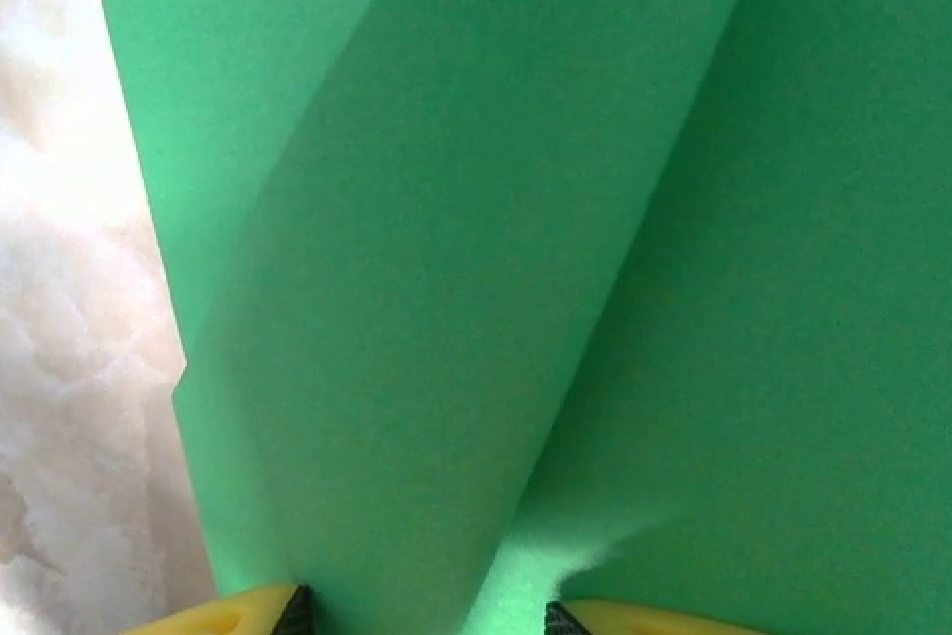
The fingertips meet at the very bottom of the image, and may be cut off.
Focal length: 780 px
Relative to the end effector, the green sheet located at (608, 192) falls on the right.
